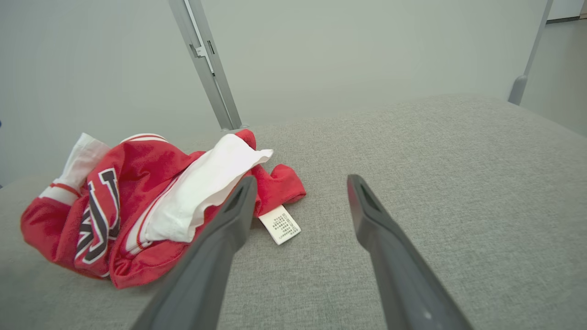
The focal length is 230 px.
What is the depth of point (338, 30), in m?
0.607
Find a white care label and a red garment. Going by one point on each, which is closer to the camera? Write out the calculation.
White care label: at (278, 221), depth ~ 19.9 cm
Red garment: at (76, 233), depth ~ 16.7 cm
Compare the depths: 16.7 < 19.9
Answer: red garment
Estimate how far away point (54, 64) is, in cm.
61.4
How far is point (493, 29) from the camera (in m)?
0.619
